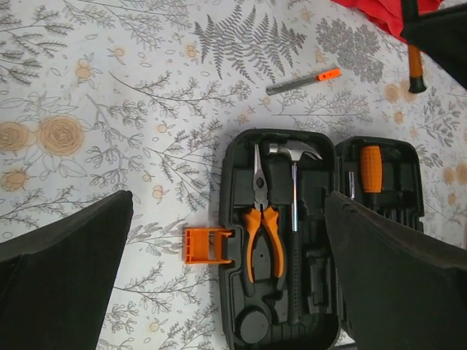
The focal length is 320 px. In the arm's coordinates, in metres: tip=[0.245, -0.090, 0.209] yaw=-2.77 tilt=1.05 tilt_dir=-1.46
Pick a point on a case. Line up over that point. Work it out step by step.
Case: at (254, 320)
Where the gripper would land: (150, 194)
Error right in the image ≈ 0.109 m
Error up in the image ≈ -0.135 m
Image right, in the arm's axes = (cos(yaw), sin(yaw)) = (cos(-2.77), sin(-2.77)) = (-0.932, -0.363)
Image up, in the arm's axes = (-sin(yaw), cos(yaw)) = (0.363, -0.932)
Move = error right * image right + error up * image up = 0.109 * (-0.932, -0.363) + (-0.135) * (0.363, -0.932) = (-0.151, 0.086) m
New position = tip + move = (0.245, -0.090) + (-0.151, 0.086) = (0.094, -0.004) m
Length of the move = sqrt((-0.151)^2 + 0.086^2) = 0.174 m
Lined up already (within 0.02 m)? 0.174 >= 0.02, so no
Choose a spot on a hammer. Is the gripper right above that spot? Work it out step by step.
Hammer: at (293, 149)
Where the gripper would land: (150, 194)
Error right in the image ≈ 0.158 m
Error up in the image ≈ 0.052 m
Image right, in the arm's axes = (cos(yaw), sin(yaw)) = (cos(-2.77), sin(-2.77)) = (-0.932, -0.363)
Image up, in the arm's axes = (-sin(yaw), cos(yaw)) = (0.363, -0.932)
Move = error right * image right + error up * image up = 0.158 * (-0.932, -0.363) + 0.052 * (0.363, -0.932) = (-0.128, -0.106) m
New position = tip + move = (0.245, -0.090) + (-0.128, -0.106) = (0.117, -0.196) m
Length of the move = sqrt((-0.128)^2 + (-0.106)^2) = 0.166 m
Lined up (within 0.02 m)? 0.166 >= 0.02, so no
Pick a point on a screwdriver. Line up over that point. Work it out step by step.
Screwdriver: at (293, 85)
Where the gripper would land: (150, 194)
Error right in the image ≈ 0.174 m
Error up in the image ≈ 0.139 m
Image right, in the arm's axes = (cos(yaw), sin(yaw)) = (cos(-2.77), sin(-2.77)) = (-0.932, -0.363)
Image up, in the arm's axes = (-sin(yaw), cos(yaw)) = (0.363, -0.932)
Move = error right * image right + error up * image up = 0.174 * (-0.932, -0.363) + 0.139 * (0.363, -0.932) = (-0.112, -0.193) m
New position = tip + move = (0.245, -0.090) + (-0.112, -0.193) = (0.133, -0.283) m
Length of the move = sqrt((-0.112)^2 + (-0.193)^2) = 0.223 m
Lined up already (within 0.02 m)? 0.223 >= 0.02, so no
